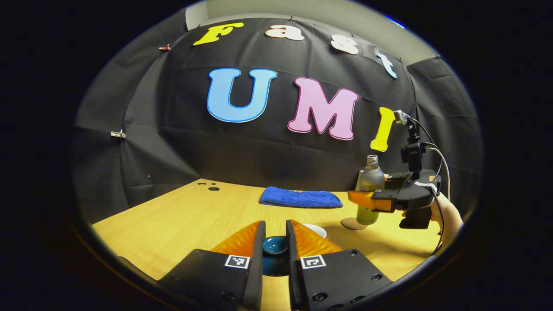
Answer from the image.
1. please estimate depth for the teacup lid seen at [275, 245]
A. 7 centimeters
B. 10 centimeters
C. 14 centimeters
B. 10 centimeters
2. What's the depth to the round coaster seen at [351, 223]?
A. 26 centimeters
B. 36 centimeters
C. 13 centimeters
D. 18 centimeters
B. 36 centimeters
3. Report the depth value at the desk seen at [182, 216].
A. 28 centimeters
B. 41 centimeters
A. 28 centimeters
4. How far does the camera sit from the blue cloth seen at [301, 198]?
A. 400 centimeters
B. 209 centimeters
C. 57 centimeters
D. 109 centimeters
C. 57 centimeters
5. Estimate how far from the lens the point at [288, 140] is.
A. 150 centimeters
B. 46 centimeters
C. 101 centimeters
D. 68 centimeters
D. 68 centimeters
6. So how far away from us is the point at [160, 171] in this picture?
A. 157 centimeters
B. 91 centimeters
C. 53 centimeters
C. 53 centimeters
